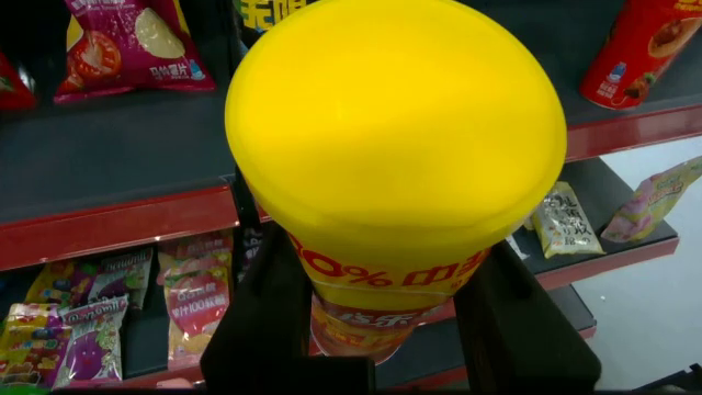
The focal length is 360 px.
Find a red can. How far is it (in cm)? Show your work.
Location: (656, 25)
Edges: (613, 26), (666, 66)
Apparent size = √((666 - 613)² + (66 - 26)²) = 66 px
Actual size ≈ 6.5 cm
Distance from the camera = focal length · actual size / apparent size = 360 · 6.5 / 66 = 35.5 cm
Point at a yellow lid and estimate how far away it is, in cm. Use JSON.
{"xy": [396, 121], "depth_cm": 6.3}
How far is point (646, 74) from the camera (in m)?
0.359
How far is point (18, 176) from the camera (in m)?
0.315
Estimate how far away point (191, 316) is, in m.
0.619
